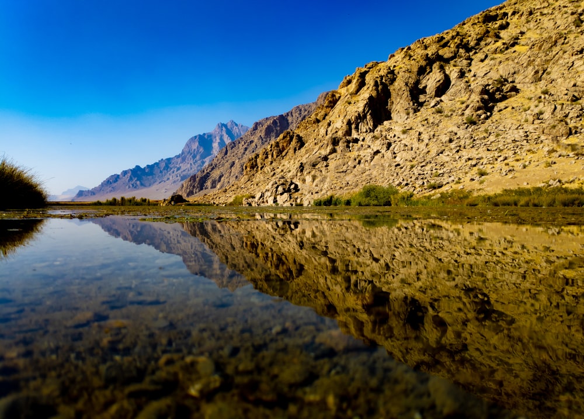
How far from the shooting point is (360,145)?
5956 centimetres

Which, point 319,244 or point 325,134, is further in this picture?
point 325,134

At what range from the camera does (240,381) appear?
6.51ft

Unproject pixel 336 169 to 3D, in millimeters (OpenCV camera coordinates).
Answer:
(8819, -7839, 57281)

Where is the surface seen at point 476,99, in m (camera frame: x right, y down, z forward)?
(30.83, -18.47, 48.56)

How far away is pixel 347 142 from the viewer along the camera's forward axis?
62.3m

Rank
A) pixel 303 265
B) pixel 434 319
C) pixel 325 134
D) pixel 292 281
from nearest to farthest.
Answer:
pixel 434 319 → pixel 292 281 → pixel 303 265 → pixel 325 134

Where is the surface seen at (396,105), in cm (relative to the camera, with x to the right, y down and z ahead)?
(2199, -2193, 6122)

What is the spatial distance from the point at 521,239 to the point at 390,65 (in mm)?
74392

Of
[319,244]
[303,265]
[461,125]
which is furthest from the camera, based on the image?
[461,125]

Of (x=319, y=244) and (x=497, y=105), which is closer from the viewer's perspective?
(x=319, y=244)

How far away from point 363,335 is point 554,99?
55.6 meters

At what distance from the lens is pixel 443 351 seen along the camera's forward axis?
252 centimetres

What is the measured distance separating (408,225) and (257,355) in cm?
1164

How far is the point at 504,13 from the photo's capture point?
61188 millimetres

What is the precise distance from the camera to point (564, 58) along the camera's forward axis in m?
44.0

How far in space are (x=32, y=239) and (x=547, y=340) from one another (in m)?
11.8

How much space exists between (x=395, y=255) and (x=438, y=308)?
307 centimetres

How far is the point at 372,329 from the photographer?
2895 millimetres

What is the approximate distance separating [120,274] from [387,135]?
192 ft

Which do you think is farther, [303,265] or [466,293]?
[303,265]

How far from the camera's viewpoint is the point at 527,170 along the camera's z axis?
32.4 m

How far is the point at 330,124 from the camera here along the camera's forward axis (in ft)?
237
